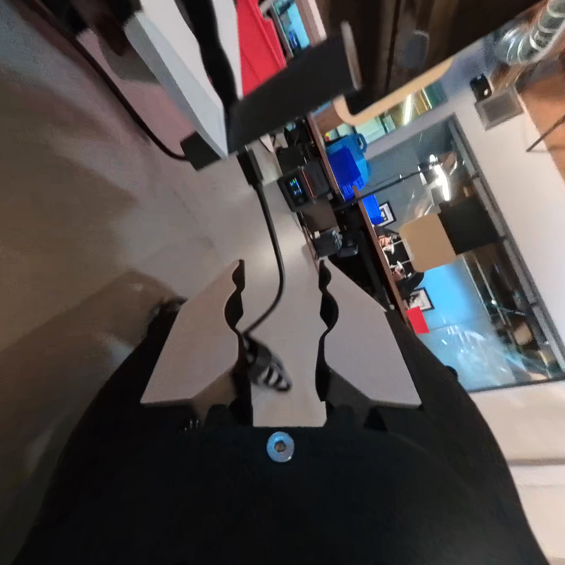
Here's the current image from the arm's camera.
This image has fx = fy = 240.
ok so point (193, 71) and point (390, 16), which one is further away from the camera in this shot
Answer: It's point (390, 16).
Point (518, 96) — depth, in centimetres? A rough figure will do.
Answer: Close to 295cm.
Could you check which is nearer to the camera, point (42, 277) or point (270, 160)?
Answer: Pretty sure it's point (42, 277).
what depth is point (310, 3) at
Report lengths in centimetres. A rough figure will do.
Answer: Close to 37cm.
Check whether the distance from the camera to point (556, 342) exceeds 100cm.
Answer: yes
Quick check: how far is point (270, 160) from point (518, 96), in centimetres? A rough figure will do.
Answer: Estimated: 437cm.
